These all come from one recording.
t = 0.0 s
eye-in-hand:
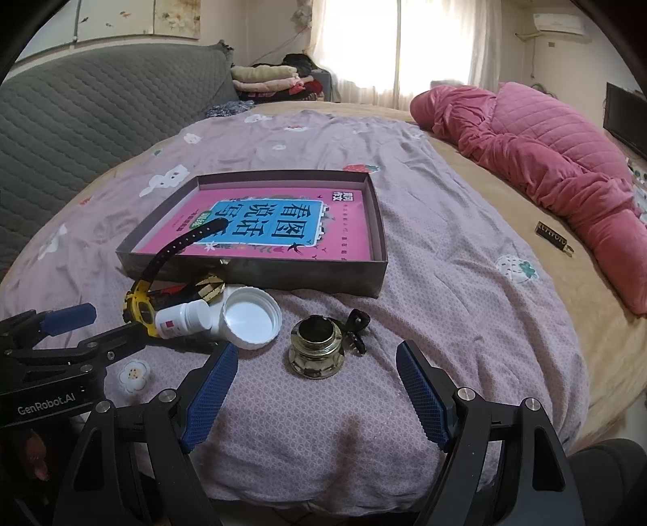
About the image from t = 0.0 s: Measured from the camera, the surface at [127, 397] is 14.5 cm away.
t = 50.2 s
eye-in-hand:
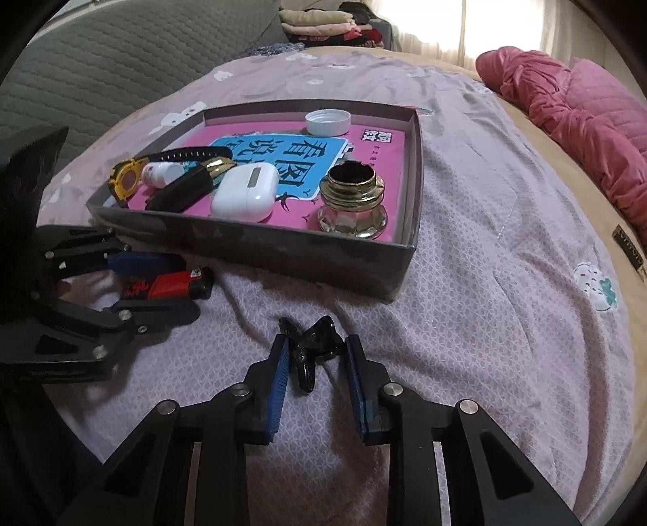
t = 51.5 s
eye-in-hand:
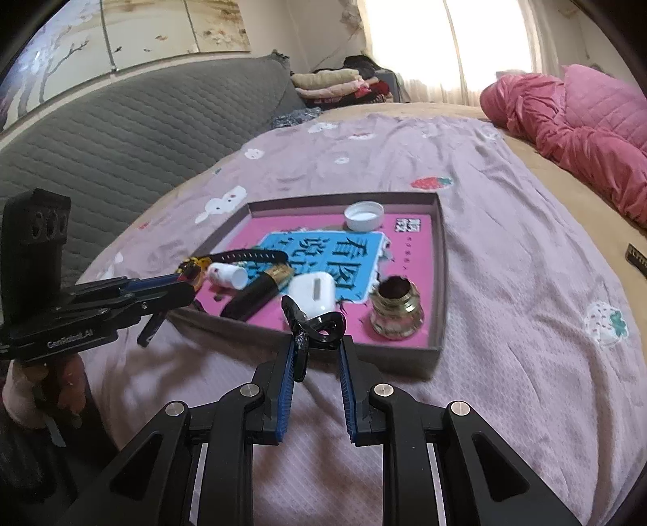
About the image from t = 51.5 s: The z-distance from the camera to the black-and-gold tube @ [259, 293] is 23.6 cm.
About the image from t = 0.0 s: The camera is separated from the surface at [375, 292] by 22.6 cm.
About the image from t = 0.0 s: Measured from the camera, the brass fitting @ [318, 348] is 16.7 cm away.
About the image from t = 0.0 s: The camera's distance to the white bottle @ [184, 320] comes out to 17.7 cm.
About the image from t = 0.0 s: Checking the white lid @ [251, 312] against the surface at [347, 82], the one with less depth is the white lid @ [251, 312].
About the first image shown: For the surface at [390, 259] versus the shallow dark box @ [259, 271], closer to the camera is the shallow dark box @ [259, 271].
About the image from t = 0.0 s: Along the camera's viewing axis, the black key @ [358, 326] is 20.0 cm out.
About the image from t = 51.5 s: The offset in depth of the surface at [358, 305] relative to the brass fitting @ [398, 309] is 4.9 cm.
